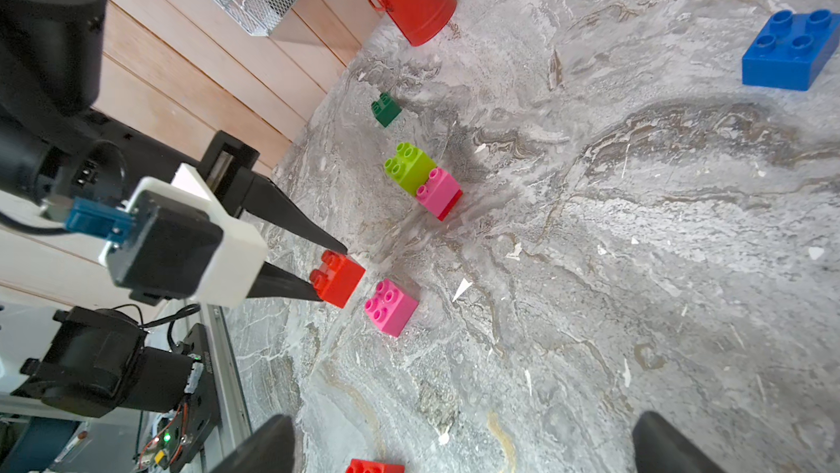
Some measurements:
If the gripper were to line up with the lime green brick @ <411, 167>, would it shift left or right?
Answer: left
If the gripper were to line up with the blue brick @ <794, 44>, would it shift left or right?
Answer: right
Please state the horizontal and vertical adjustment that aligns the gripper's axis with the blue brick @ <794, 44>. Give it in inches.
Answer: 6.9 to the right / 3.4 up
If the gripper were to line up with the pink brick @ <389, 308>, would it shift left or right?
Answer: left
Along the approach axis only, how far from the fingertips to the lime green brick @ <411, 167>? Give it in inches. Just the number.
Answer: 8.6
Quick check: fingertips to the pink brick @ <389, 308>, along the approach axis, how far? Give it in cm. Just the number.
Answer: 16.8
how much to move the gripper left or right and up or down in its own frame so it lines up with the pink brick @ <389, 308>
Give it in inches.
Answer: 2.5 to the left / 3.6 down
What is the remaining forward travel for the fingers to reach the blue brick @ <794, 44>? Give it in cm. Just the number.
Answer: 15.1
